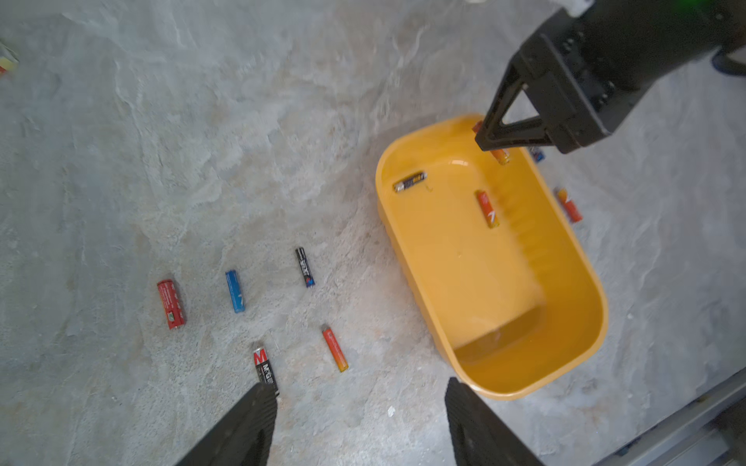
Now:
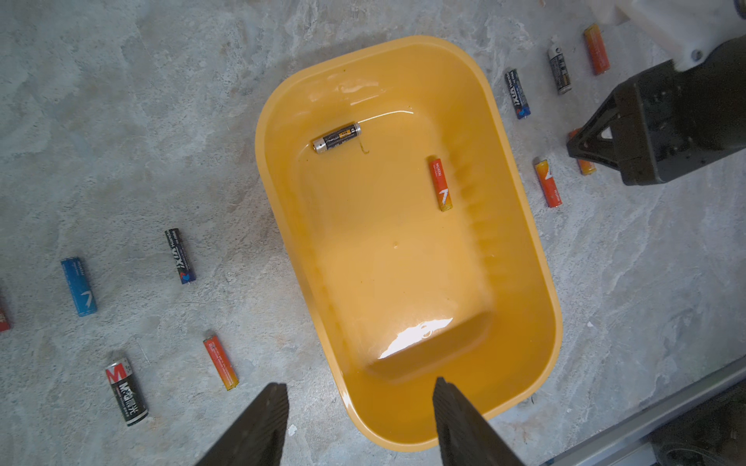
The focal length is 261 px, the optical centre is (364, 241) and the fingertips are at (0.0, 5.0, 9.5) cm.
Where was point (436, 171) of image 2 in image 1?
[483, 200]
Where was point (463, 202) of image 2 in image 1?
[507, 220]
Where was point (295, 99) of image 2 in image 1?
[392, 156]
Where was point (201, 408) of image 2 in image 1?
[318, 390]
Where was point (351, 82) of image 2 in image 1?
[422, 145]
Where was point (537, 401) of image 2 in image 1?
[598, 386]
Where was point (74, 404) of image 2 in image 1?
[223, 386]
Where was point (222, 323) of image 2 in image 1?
[333, 319]
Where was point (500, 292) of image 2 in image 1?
[548, 287]
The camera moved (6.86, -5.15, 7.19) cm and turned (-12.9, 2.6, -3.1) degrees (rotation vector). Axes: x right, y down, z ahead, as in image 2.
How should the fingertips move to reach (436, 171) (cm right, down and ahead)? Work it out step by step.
Same point in image 1: (483, 200)
Lens distortion: small
With the camera's turn undone = (483, 200) rotated by (12.9, -2.6, 3.1) degrees = (479, 145)
Disparity in x = 479 - 436 = 43 px
Pixels from centre = 479 - 364 = 115 px
Depth = (focal length * move right - pixels from centre * move ahead) / disparity = (261 * 6.86 - 115 * 7.19) / 43 = (1790.46 - 826.85) / 43 = 963.61 / 43 = 22.4 cm
Right of the camera ~ 6.2 cm
Down from the camera ~ -5.6 cm
From the fingertips = (right, down, depth) - fingertips = (6.2, -5.6, 22.4) - (0.0, 5.0, 9.5) = (6.2, -10.6, 12.9) cm
Between the fingers? no
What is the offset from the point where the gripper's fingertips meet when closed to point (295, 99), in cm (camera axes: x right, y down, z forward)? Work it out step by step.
Same point in image 1: (392, 156)
Lens distortion: small
With the camera's turn undone = (392, 156) rotated by (12.9, -2.6, 3.1) degrees = (389, 87)
Disparity in x = 389 - 295 = 94 px
Pixels from centre = 389 - 364 = 25 px
Depth = (focal length * move right - pixels from centre * move ahead) / disparity = (261 * 6.86 - 25 * 7.19) / 94 = (1790.46 - 179.75) / 94 = 1610.71 / 94 = 17.1 cm
Right of the camera ~ -4.6 cm
Down from the camera ~ -8.7 cm
From the fingertips = (right, down, depth) - fingertips = (-4.6, -8.7, 17.1) - (0.0, 5.0, 9.5) = (-4.6, -13.7, 7.6) cm
Between the fingers? no
